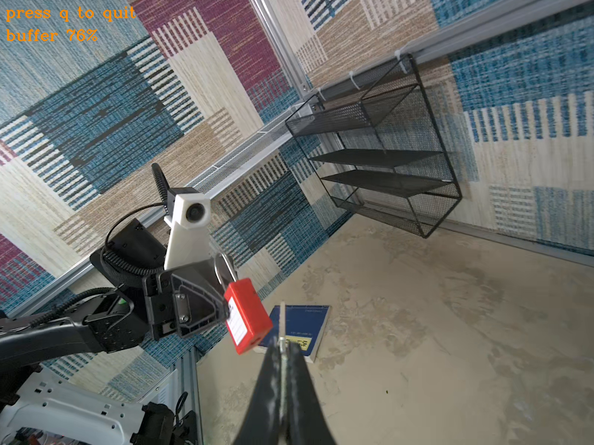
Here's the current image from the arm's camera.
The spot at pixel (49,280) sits 59.7 centimeters from the camera.
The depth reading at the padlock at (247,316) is 19.9 centimeters.
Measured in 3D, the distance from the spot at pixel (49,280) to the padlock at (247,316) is 70.8 centimeters.
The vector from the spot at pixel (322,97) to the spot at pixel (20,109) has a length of 70.1 centimeters.
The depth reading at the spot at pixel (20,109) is 51.3 centimeters.
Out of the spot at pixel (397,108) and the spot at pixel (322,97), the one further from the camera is the spot at pixel (322,97).
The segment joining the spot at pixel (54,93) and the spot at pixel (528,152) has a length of 94.4 centimeters.
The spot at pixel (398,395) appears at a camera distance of 41.7 centimeters.
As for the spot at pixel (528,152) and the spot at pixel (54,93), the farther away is the spot at pixel (54,93).
